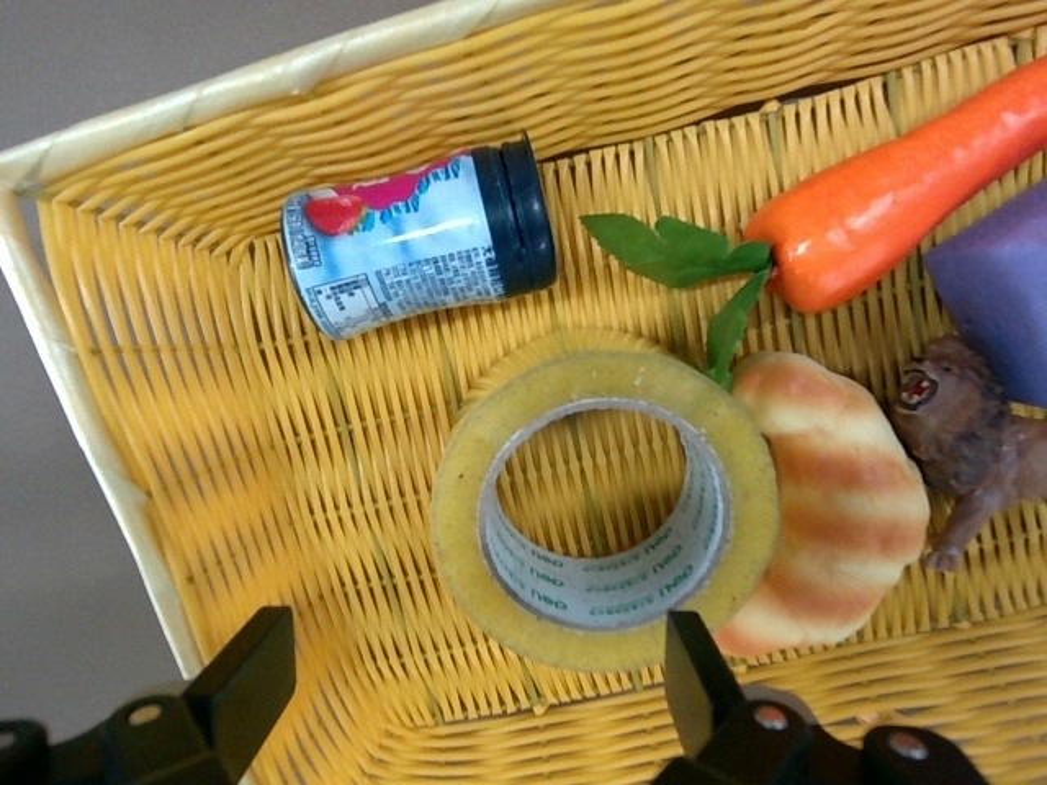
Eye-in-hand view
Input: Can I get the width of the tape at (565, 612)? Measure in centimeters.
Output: 11.2 cm
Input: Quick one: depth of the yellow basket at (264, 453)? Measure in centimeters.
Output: 24.6 cm
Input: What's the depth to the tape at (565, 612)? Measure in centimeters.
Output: 21.9 cm
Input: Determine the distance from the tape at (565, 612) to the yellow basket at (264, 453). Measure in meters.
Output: 0.130 m
